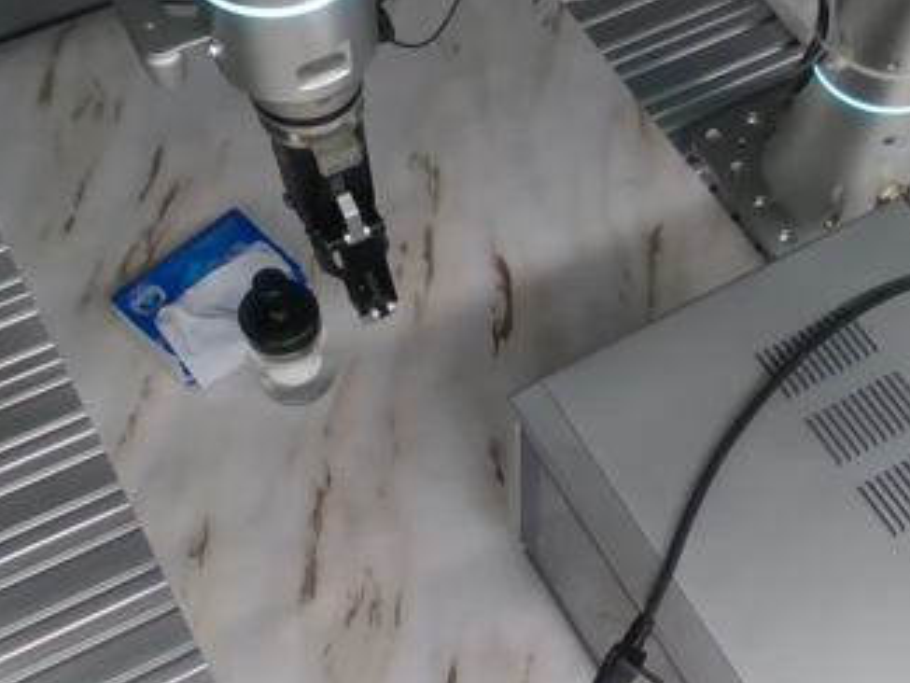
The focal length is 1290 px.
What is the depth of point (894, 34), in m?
1.006
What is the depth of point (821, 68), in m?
1.087
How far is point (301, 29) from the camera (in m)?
0.697
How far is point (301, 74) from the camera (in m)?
0.723
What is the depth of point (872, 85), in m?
1.057
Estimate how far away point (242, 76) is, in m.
0.734
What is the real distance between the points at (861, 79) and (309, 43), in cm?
52.8
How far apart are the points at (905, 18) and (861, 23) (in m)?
0.039
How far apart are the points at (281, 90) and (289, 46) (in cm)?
3.7
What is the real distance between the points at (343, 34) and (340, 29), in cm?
0.5
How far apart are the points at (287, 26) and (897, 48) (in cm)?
53.4
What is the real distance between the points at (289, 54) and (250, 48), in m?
0.021
